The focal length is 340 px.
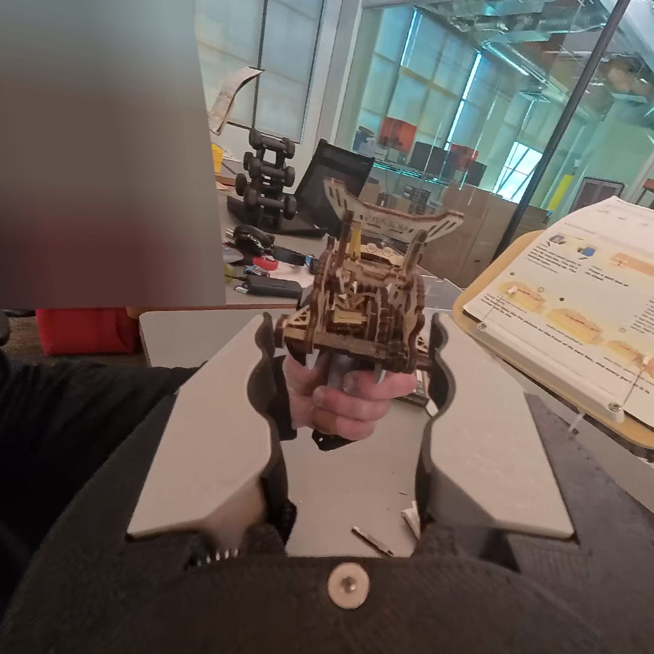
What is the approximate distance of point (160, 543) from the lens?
0.191 ft

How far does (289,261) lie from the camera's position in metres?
0.959

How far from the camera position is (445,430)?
7.6 centimetres

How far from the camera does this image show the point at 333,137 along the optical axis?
199.91 inches

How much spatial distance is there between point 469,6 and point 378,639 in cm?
574.4

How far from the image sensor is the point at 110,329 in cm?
148.5

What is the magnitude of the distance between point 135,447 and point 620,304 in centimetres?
59.2

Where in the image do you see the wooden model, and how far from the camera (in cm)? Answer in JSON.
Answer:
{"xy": [359, 305], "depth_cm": 16.7}

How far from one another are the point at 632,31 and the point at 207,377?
4.546 metres

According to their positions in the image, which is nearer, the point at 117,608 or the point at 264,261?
the point at 117,608

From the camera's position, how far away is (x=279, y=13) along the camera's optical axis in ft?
14.606

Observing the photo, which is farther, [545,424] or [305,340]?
[305,340]

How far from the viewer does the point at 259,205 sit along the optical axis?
4.050ft

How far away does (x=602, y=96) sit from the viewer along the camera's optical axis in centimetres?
368.4

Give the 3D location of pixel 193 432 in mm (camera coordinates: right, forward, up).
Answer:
(-30, 80, -24)

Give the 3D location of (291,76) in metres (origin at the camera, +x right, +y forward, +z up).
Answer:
(-0.428, 4.837, 3.302)

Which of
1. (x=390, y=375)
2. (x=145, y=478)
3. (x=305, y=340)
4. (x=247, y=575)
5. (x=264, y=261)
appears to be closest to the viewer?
(x=247, y=575)

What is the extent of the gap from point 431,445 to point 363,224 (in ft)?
0.372
